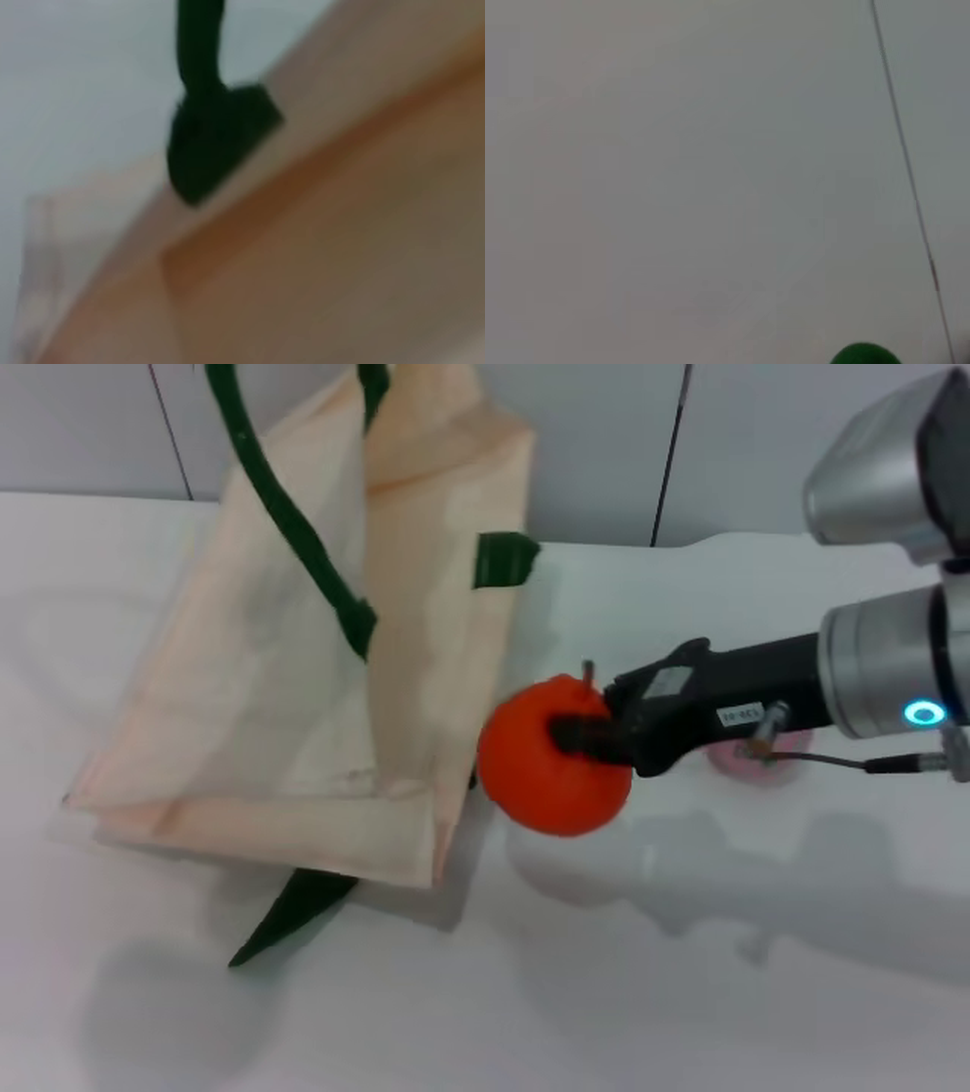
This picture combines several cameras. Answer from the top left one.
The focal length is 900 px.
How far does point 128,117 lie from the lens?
57.1cm

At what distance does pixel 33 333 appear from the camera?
0.447 meters

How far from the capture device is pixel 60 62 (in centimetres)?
64.4

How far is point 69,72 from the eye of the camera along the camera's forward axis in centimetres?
63.0

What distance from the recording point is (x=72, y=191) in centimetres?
52.7

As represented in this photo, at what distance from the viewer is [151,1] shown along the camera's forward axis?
68.3cm

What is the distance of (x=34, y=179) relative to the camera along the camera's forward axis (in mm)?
543

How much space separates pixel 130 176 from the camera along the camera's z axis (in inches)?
20.69

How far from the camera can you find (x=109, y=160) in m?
0.542
